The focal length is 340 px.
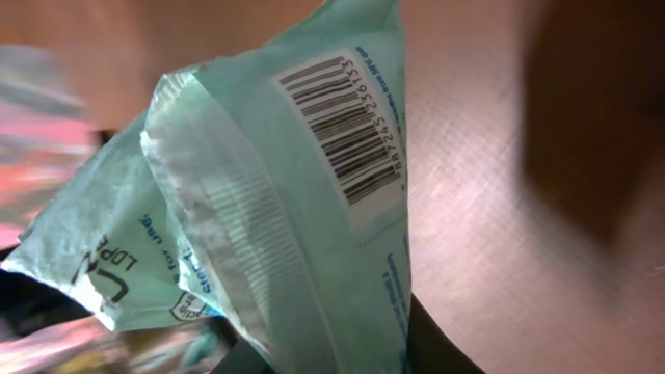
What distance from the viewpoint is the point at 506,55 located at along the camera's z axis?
111mm

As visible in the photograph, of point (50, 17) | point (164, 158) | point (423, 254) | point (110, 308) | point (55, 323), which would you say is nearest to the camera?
point (164, 158)

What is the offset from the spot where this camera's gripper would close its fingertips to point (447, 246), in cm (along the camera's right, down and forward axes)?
(5.3, -0.8, 5.5)

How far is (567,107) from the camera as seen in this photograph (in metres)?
0.104

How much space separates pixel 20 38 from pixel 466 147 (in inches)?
37.02

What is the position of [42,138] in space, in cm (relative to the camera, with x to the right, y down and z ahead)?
(-70.7, -11.5, 82.0)

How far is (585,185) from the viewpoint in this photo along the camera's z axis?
0.350ft

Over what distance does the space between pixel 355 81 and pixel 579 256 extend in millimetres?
103

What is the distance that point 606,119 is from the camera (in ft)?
0.323

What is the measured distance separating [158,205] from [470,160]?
11.2cm

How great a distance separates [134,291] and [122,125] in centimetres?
41.5

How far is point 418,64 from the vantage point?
0.134m

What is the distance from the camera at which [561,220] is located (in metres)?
0.115

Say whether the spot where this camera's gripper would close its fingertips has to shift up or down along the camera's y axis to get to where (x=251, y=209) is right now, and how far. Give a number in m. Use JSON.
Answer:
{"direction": "up", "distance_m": 0.031}

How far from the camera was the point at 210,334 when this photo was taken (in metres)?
0.381

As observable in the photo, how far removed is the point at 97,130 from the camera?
0.560m

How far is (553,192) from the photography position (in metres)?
0.114

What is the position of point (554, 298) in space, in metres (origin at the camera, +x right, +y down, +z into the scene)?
(0.083, 0.042, 0.124)

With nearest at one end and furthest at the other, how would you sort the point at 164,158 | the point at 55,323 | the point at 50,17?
the point at 164,158, the point at 55,323, the point at 50,17

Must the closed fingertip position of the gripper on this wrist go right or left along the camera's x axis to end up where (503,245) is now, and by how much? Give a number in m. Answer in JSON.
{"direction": "right", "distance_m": 0.069}

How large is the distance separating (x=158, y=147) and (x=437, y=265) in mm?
133

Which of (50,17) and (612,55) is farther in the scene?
(50,17)

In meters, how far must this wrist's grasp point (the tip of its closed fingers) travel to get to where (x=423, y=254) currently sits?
0.080

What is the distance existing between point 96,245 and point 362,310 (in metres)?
0.092

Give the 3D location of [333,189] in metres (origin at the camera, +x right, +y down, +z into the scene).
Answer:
(0.001, 0.001, 0.063)

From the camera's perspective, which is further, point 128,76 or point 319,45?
point 128,76
